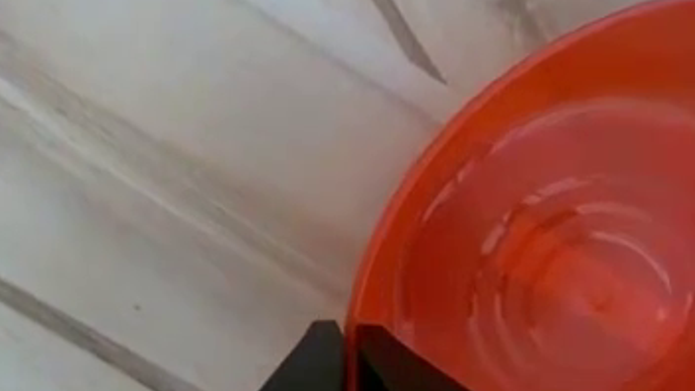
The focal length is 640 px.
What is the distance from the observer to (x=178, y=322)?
0.139 metres

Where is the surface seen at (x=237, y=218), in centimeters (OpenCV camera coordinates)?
(-2.4, 0.5, 13.8)

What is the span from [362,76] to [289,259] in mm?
42

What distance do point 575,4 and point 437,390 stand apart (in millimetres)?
96

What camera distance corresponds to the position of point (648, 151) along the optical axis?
5.46 inches

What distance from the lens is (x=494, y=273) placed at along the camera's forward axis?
0.140 m

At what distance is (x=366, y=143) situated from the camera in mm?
140

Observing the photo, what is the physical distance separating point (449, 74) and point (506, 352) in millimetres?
61

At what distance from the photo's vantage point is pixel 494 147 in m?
0.137

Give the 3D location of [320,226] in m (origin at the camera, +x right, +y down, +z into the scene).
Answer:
(-0.006, 0.007, 0.141)

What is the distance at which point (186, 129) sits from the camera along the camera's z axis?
0.135m

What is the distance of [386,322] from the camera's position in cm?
13.3

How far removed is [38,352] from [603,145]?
0.130m

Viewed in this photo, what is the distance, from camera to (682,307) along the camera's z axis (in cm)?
14.5

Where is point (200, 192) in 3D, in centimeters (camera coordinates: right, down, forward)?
(-3.2, -0.1, 13.7)

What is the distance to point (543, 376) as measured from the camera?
0.143 metres

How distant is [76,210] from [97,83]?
2.7cm

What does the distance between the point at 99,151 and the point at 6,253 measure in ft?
0.102
